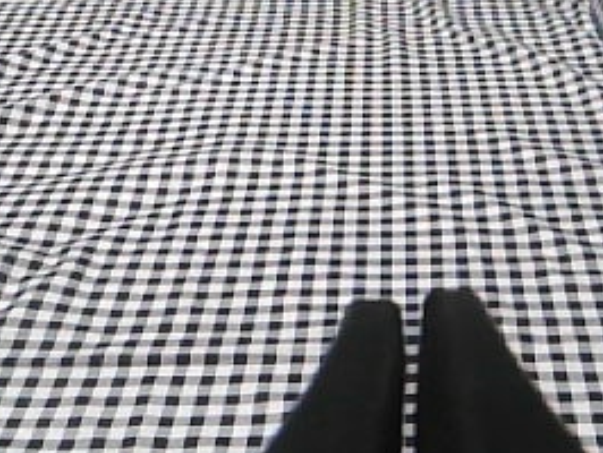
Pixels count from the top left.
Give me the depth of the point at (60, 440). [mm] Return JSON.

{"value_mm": 777}

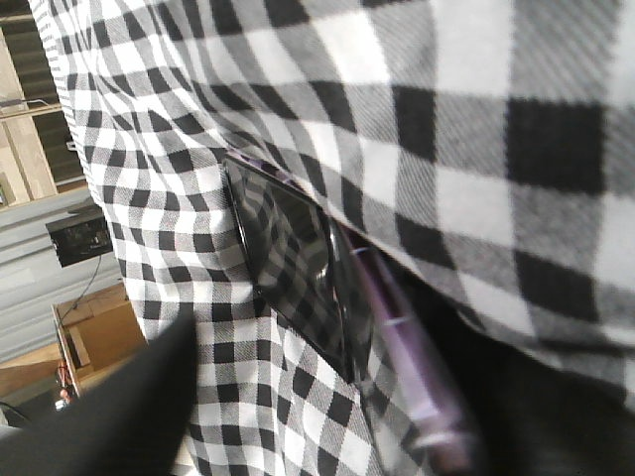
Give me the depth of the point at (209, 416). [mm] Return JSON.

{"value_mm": 250}

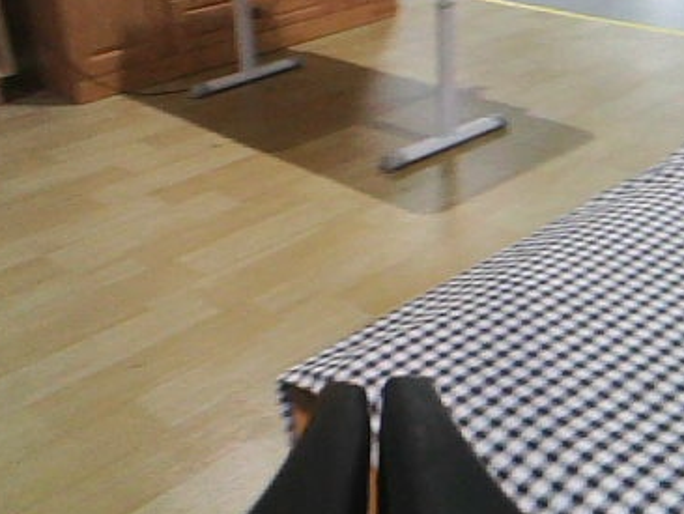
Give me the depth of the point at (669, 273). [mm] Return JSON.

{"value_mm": 1022}

